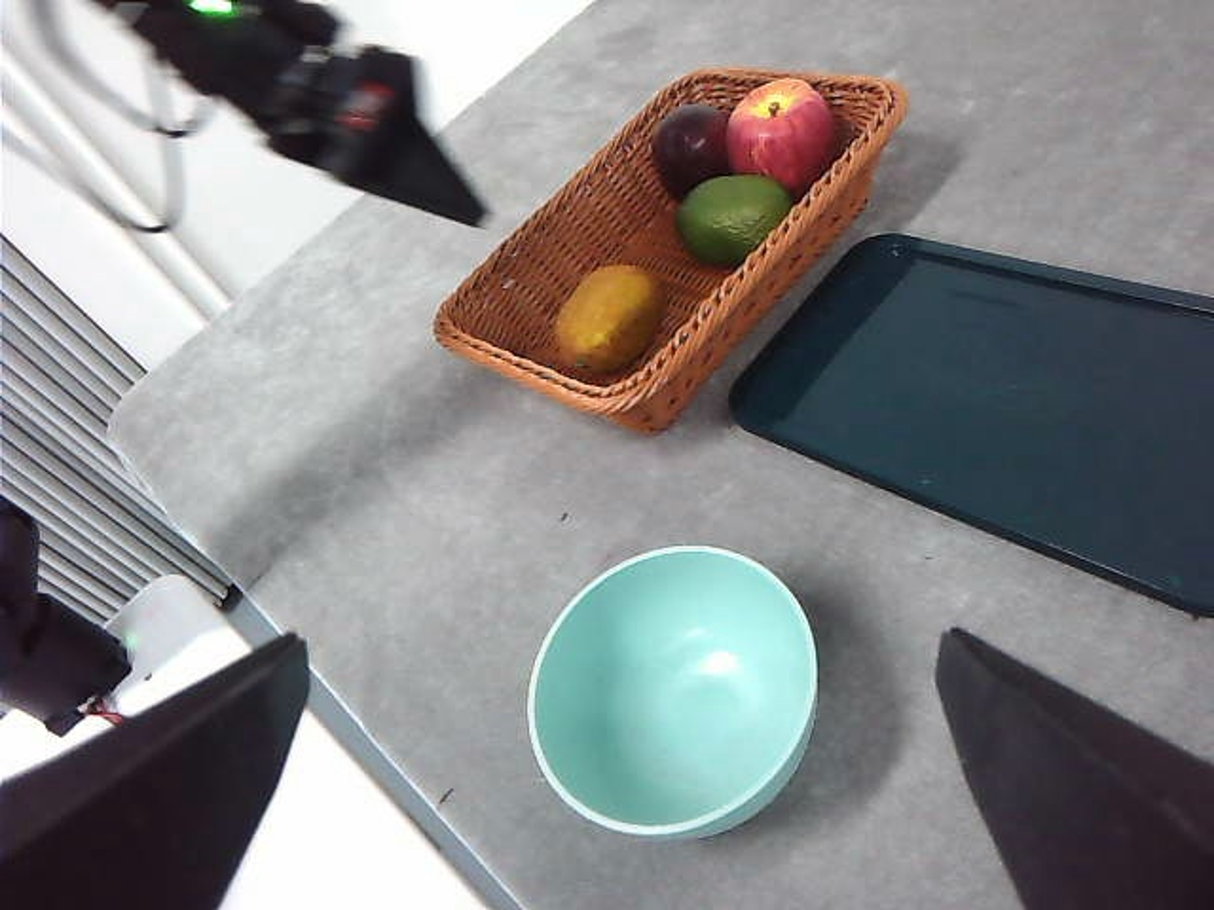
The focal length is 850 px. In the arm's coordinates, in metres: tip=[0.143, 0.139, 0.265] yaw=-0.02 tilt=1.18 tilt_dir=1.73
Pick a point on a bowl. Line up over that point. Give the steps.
Bowl: pixel (674, 692)
Where the gripper would land: below the image
Gap right in the image ~ -0.071 m
Gap up in the image ~ 0.128 m
Image right, in the arm's axes = (cos(yaw), sin(yaw)) = (cos(-0.02), sin(-0.02)) = (1.000, -0.020)
Image up, in the arm's axes = (-sin(yaw), cos(yaw)) = (0.020, 1.000)
Move = gap right * image right + gap up * image up = -0.071 * (1.000, -0.020) + 0.128 * (0.020, 1.000) = (-0.068, 0.129) m
New position = tip + move = (0.143, 0.139) + (-0.068, 0.129) = (0.075, 0.268) m
Length of the move = sqrt((-0.068)**2 + 0.129**2) = 0.146 m
Lined up before the move (within 0.02 m)? 0.146 >= 0.02, so no
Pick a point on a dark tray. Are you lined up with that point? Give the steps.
Dark tray: pixel (1006, 406)
Where the gripper would land: below the image
Gap right in the image ~ 0.107 m
Gap up in the image ~ 0.246 m
Image right, in the arm's axes = (cos(yaw), sin(yaw)) = (cos(-0.02), sin(-0.02)) = (1.000, -0.020)
Image up, in the arm's axes = (-sin(yaw), cos(yaw)) = (0.020, 1.000)
Move = gap right * image right + gap up * image up = 0.107 * (1.000, -0.020) + 0.246 * (0.020, 1.000) = (0.112, 0.244) m
New position = tip + move = (0.143, 0.139) + (0.112, 0.244) = (0.255, 0.383) m
Length of the move = sqrt(0.112**2 + 0.244**2) = 0.268 m
Lined up (within 0.02 m)? 0.268 >= 0.02, so no
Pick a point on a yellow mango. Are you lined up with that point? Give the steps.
Yellow mango: pixel (607, 315)
Where the gripper would land: below the image
Gap right in the image ~ -0.083 m
Gap up in the image ~ 0.345 m
Image right, in the arm's axes = (cos(yaw), sin(yaw)) = (cos(-0.02), sin(-0.02)) = (1.000, -0.020)
Image up, in the arm's axes = (-sin(yaw), cos(yaw)) = (0.020, 1.000)
Move = gap right * image right + gap up * image up = -0.083 * (1.000, -0.020) + 0.345 * (0.020, 1.000) = (-0.076, 0.347) m
New position = tip + move = (0.143, 0.139) + (-0.076, 0.347) = (0.067, 0.486) m
Length of the move = sqrt((-0.076)**2 + 0.347**2) = 0.355 m
Lined up (within 0.02 m)? 0.355 >= 0.02, so no
